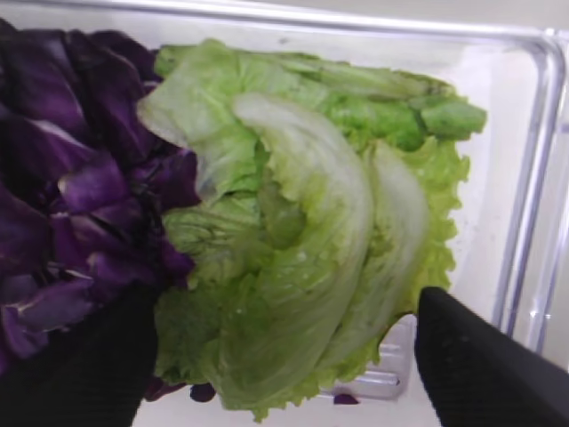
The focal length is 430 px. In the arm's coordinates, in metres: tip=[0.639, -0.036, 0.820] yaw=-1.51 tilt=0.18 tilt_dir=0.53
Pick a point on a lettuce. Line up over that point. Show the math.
Lettuce: at (293, 258)
Where the gripper would land: (287, 310)
Gap right in the picture ≈ 0.001 m
Gap up in the picture ≈ 0.015 m
Picture right, in the arm's axes = (cos(yaw), sin(yaw)) = (cos(-1.51), sin(-1.51)) = (0.061, -0.998)
Picture up, in the arm's axes = (-sin(yaw), cos(yaw)) = (0.998, 0.061)
Move = gap right · picture right + gap up · picture up = 0.001 · (0.061, -0.998) + 0.015 · (0.998, 0.061) = (0.015, 0.000) m
Target = tip + move = (0.639, -0.036) + (0.015, 0.000) = (0.654, -0.036) m
Distance to move = √(0.015² + 0.000²) = 0.015 m
Lined up before the move (within 0.02 m)? 0.015 < 0.02, so yes
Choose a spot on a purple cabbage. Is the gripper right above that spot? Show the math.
Purple cabbage: at (72, 178)
Where the gripper would land: (287, 310)
Gap right in the picture ≈ -0.065 m
Gap up in the picture ≈ 0.036 m
Picture right, in the arm's axes = (cos(yaw), sin(yaw)) = (cos(-1.51), sin(-1.51)) = (0.061, -0.998)
Picture up, in the arm's axes = (-sin(yaw), cos(yaw)) = (0.998, 0.061)
Move = gap right · picture right + gap up · picture up = -0.065 · (0.061, -0.998) + 0.036 · (0.998, 0.061) = (0.032, 0.067) m
Target = tip + move = (0.639, -0.036) + (0.032, 0.067) = (0.671, 0.031) m
Distance to move = √(0.032² + 0.067²) = 0.074 m
Lined up (within 0.02 m)? 0.074 ≥ 0.02, so no
